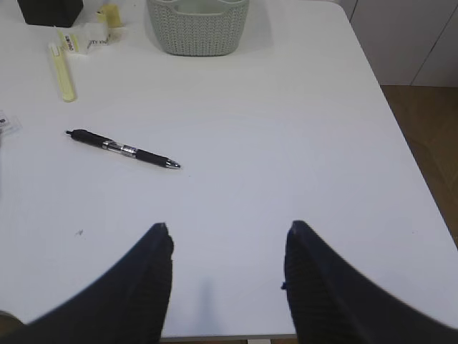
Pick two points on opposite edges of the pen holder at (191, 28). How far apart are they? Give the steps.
Physical size ~ 13.2 cm
Opposite edges: (153, 28), (242, 28)
Apparent size = 242 - 153 = 89 px
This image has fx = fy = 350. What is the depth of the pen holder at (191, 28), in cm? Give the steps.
Depth = focal length * physical size / apparent size = 350 * 13.2 / 89 = 51.9 cm
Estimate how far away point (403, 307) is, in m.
0.07
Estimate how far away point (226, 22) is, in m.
0.50
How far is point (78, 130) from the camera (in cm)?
42.9
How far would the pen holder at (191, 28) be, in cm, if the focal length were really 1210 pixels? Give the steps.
Depth = focal length * physical size / apparent size = 1210 * 13.2 / 89 = 179.5 cm
